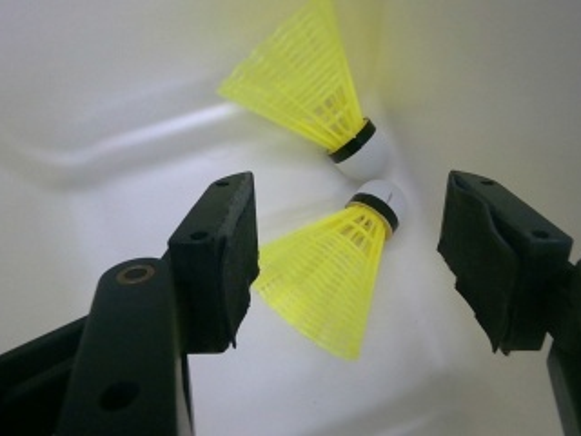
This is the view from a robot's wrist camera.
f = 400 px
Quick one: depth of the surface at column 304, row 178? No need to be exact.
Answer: Roughly 206mm.
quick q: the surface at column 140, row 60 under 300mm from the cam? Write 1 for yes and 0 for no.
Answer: 1
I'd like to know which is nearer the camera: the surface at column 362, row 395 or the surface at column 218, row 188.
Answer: Closer: the surface at column 218, row 188
